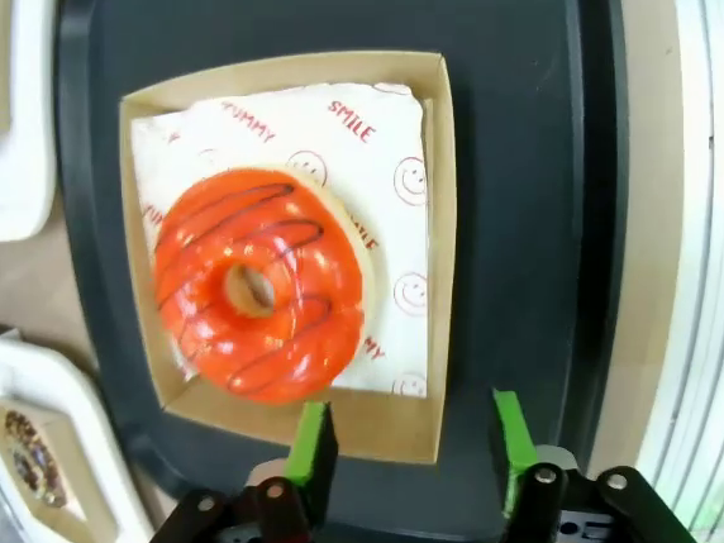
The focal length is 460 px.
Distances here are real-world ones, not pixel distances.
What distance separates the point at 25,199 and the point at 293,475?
10.00 inches

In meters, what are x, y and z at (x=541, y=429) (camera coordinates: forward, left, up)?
(0.183, -0.079, -0.069)

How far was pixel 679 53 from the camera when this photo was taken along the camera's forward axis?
0.13 metres

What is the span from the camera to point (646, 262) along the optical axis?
0.15 meters

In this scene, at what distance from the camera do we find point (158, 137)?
18.1 centimetres

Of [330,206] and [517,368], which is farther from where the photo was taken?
[517,368]

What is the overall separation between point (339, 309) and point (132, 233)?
10.2cm

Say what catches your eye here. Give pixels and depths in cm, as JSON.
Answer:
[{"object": "black tray", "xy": [527, 127], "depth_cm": 15.7}]

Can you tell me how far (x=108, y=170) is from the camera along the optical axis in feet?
0.71

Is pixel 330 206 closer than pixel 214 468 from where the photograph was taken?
Yes

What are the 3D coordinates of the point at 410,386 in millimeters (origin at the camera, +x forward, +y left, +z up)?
(192, -21, -49)

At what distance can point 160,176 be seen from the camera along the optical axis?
0.610ft

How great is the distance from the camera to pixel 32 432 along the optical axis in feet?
0.91

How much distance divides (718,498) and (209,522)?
41.1cm

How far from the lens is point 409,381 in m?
0.19

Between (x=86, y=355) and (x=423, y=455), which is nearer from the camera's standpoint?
(x=423, y=455)

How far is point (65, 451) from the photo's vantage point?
27.6 cm

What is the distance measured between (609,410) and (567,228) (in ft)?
0.27
